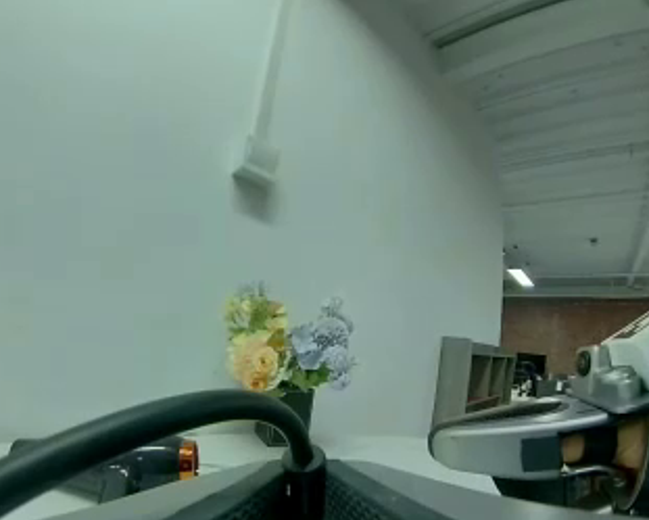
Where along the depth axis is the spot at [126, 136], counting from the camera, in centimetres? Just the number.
52.2
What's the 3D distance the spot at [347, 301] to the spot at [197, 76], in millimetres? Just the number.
686
